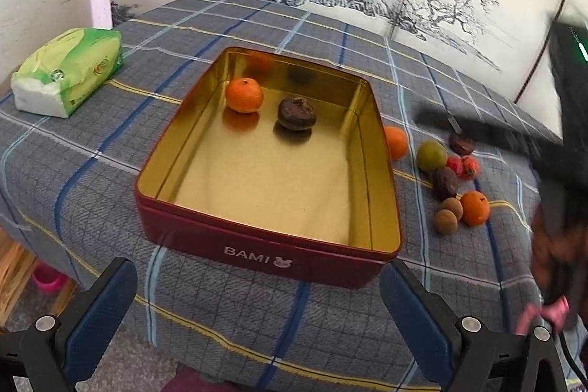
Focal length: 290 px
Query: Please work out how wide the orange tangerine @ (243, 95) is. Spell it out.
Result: Four centimetres
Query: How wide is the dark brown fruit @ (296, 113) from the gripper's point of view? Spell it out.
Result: Four centimetres
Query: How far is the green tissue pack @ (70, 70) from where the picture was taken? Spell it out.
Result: Twenty-seven centimetres
